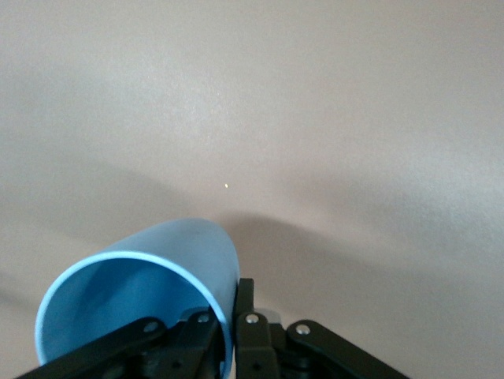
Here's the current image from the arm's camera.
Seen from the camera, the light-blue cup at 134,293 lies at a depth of 17.2 centimetres.
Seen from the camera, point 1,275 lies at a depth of 30.6 centimetres.
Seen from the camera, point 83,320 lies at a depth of 13.7 centimetres.
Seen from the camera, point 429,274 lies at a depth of 26.3 centimetres.
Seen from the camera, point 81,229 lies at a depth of 29.0 centimetres.
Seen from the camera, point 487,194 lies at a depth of 24.9 centimetres.
